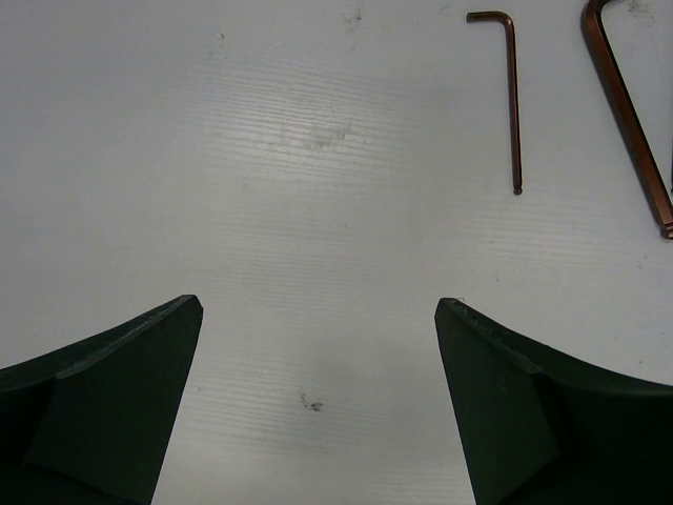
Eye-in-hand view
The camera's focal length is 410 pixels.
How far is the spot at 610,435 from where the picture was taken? 5.7 cm
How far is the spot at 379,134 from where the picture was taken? 28.4 cm
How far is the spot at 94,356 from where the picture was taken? 8.8 cm
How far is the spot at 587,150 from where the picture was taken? 28.2 cm
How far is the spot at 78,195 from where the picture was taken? 28.9 cm
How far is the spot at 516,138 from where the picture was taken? 28.2 cm
